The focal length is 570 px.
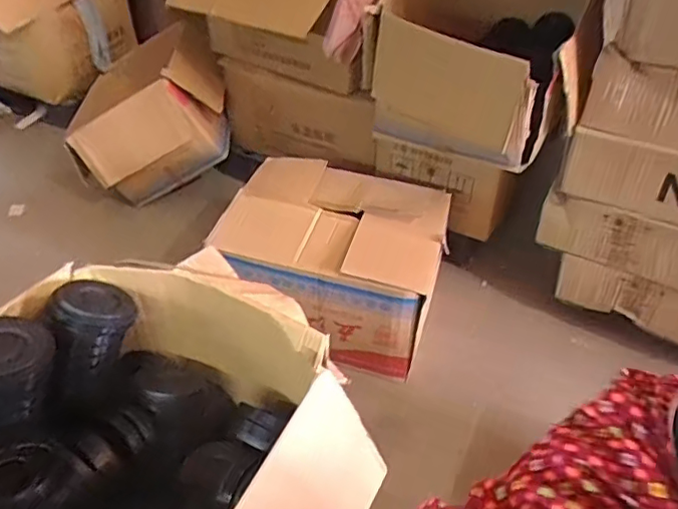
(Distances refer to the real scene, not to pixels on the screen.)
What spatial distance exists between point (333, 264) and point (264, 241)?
19.9 centimetres

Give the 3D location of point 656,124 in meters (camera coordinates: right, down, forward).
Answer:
(0.748, -0.306, 1.334)

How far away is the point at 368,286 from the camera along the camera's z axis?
1.41 meters

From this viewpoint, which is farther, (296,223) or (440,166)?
(440,166)

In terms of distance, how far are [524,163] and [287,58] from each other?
0.85m

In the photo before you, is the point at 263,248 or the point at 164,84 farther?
the point at 164,84

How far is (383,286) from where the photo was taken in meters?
1.40

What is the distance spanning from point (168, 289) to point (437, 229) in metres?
0.86

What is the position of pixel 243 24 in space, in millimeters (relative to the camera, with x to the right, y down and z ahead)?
(-303, -729, 1793)

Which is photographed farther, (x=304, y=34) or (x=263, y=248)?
(x=304, y=34)

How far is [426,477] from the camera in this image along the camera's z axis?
4.554ft

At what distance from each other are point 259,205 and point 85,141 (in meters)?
0.91

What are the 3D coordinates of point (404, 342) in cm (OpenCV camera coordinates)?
(17.7, 23.6, 152.5)

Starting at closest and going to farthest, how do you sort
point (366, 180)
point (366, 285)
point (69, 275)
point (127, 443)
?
point (127, 443), point (69, 275), point (366, 285), point (366, 180)

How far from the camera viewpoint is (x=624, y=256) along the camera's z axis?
5.012 feet

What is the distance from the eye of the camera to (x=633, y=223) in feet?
4.84

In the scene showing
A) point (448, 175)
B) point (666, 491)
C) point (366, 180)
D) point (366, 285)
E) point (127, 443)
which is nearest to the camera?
point (666, 491)

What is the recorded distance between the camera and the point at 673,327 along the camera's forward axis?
156.1cm

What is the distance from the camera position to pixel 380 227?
1.61 metres

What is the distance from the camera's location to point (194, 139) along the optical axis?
2097 mm

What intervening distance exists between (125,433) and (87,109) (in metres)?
2.11

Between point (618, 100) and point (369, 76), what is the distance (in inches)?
26.17

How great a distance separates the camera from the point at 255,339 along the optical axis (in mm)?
893
